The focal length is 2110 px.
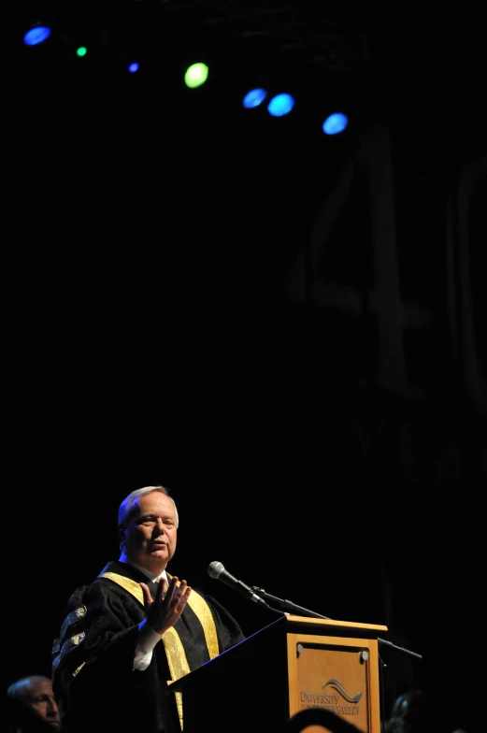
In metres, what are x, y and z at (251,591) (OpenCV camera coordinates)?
(0.03, 0.83, 7.80)

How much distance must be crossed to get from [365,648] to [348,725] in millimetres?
2795

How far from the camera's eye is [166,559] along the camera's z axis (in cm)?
945

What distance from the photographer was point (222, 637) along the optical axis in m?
9.59

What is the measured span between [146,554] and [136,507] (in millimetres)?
255

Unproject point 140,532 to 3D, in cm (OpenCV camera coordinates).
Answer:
(-46, 74, 941)

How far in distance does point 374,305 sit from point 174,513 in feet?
17.0

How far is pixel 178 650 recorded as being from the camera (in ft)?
29.6

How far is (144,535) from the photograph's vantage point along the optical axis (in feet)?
30.9

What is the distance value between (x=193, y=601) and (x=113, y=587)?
0.80 meters

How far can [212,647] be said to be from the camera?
9.42m

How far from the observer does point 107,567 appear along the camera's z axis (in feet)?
30.6

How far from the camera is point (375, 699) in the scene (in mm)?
7559

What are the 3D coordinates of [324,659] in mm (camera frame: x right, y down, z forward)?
(278, 1002, 7227)

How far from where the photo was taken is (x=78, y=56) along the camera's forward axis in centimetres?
1206

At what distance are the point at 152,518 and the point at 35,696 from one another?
3.15 ft

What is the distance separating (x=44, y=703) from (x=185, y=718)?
5.23ft

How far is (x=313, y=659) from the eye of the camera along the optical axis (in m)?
7.12
